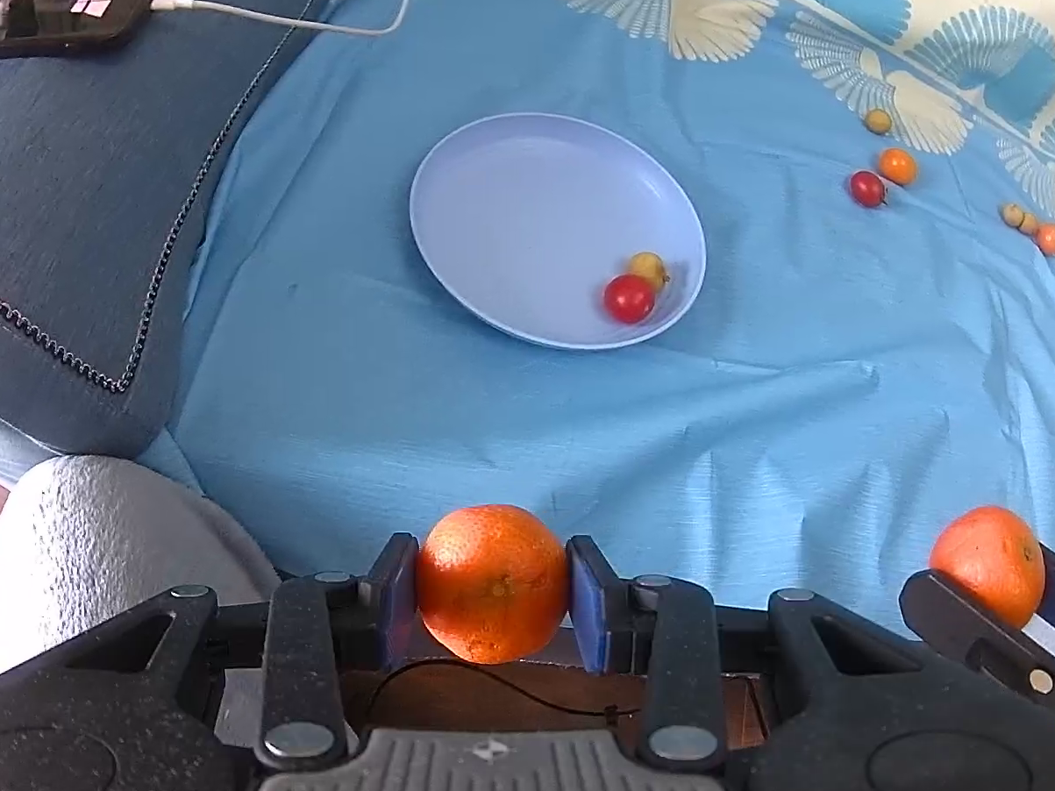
Question: Bucketing x into two bins where bin 0 is the right half, which does the phone fall in, column 0 or column 1?
Answer: column 1

Question: After mirroring the image top-to-bottom, which would appear higher, the phone or the red cherry tomato at [628, 295]?
Answer: the red cherry tomato

Question: To push the phone closer to the red cherry tomato at [628, 295], which way in the camera image should the gripper shove it, right or left?
Answer: right

Question: If your eyes travel down the frame, which of the phone or the red cherry tomato at [628, 295] is the final one they meet?
Answer: the red cherry tomato

Question: Suppose you list the objects from nearest to farthest relative to the camera. Is the phone listed earlier than the red cherry tomato at [628, 295]?
Answer: yes

